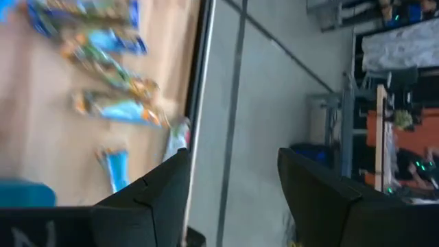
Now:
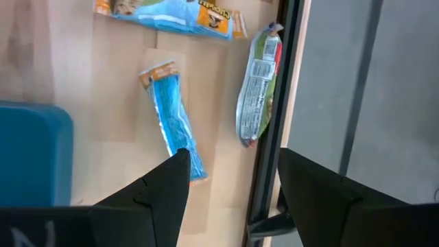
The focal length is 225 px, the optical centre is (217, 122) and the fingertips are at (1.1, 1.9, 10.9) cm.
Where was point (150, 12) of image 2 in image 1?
[111, 111]
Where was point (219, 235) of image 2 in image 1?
out of view
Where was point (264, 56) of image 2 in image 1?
[179, 137]
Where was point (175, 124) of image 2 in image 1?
[123, 184]
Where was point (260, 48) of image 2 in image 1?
[176, 132]
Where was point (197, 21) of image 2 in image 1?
[140, 116]
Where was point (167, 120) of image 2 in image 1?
[118, 180]
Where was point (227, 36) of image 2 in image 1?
[158, 126]
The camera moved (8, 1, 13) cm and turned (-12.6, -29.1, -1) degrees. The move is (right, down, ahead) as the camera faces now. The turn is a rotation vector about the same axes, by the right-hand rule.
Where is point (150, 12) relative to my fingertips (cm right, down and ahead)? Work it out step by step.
Same point in image 1: (111, 111)
Lens distortion: small
Corrected for the turn = (111, 111) rotated by (12.6, 29.1, 1) degrees = (232, 62)
Parallax in x = 232 - 150 = 82 px
Pixels from centre = 232 - 217 = 15 px
Depth = (focal length × move right - pixels from centre × move ahead) / parallax = (225 × 8 - 15 × 13) / 82 = (1800 - 195) / 82 = 1605 / 82 = 19.6 cm
Right of the camera ≈ -5.9 cm
Down from the camera ≈ -9.7 cm
Offset = (right, down, depth) - fingertips = (-5.9, -9.7, 19.6) - (1.1, 1.9, 10.9) = (-7.0, -11.6, 8.7) cm
Would closing now pinch that exact spot? no
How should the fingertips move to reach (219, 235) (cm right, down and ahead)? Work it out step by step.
Same point in image 1: out of view, so can't triangulate
Depth by eye ≈ 30.4 cm
Right of the camera = (x - centre x) × depth / focal length = (219 - 217) × 30.4 / 225 = 0.3 cm
Down from the camera = (y - centre y) × depth / focal length = (235 - 122) × 30.4 / 225 = 15.3 cm
Offset = (right, down, depth) - fingertips = (0.3, 15.3, 30.4) - (1.1, 1.9, 10.9) = (-0.8, 13.4, 19.5) cm
Would closing now pinch that exact spot? no
